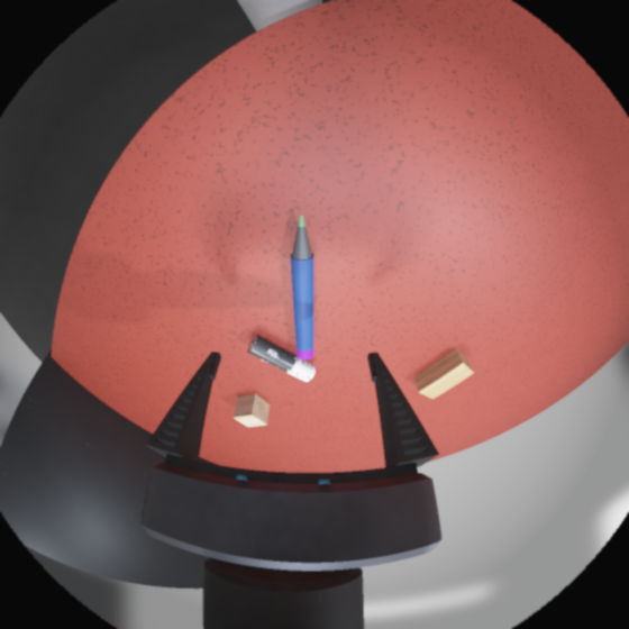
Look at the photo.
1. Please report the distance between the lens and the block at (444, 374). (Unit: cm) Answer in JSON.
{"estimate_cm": 21.1}
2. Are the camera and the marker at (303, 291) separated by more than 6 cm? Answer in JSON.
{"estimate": true}
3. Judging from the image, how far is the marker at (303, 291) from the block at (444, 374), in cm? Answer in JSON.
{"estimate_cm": 17.4}
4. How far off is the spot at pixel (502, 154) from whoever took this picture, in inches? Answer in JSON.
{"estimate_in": 3.6}
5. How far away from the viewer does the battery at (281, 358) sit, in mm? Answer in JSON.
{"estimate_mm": 199}
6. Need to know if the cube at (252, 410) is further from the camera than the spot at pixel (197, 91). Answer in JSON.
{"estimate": true}
